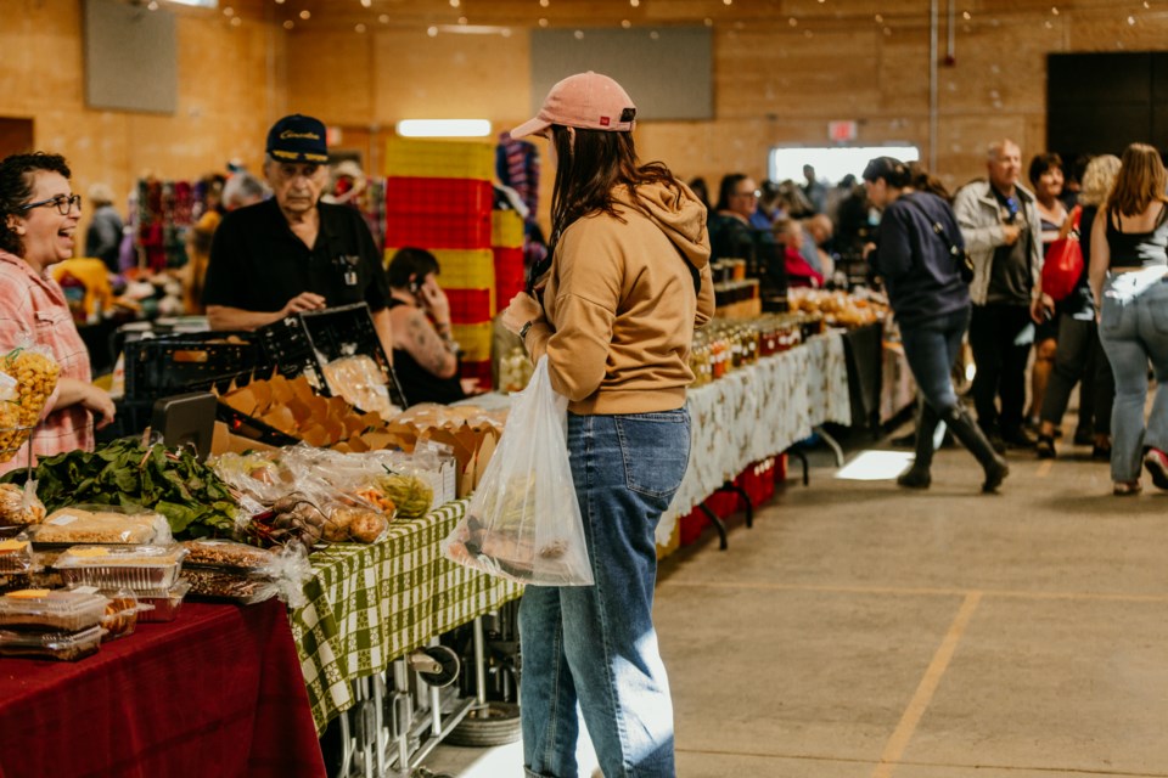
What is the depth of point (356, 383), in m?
4.535
